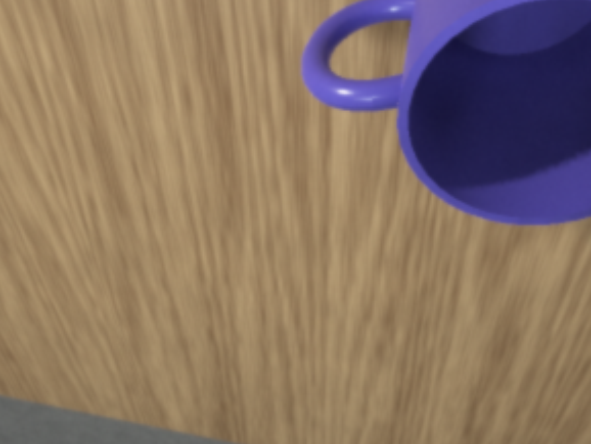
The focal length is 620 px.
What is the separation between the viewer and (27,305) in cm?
48.4

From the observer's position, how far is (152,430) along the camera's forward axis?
221.8 centimetres

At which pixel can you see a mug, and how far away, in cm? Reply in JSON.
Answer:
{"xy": [538, 68], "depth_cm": 24.9}

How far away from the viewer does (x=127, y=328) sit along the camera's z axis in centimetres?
47.6

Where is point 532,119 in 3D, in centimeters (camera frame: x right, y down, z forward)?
(8.4, -3.7, 22.6)

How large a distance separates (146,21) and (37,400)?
448 mm

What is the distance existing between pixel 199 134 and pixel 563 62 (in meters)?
0.177

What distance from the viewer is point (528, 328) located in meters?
0.381

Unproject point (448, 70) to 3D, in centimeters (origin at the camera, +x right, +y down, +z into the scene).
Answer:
(5.8, -5.8, 23.9)

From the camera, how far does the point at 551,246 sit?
1.095 ft

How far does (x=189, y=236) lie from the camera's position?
387 mm

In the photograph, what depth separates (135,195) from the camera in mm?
372

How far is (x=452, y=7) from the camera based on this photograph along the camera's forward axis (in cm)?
16.1
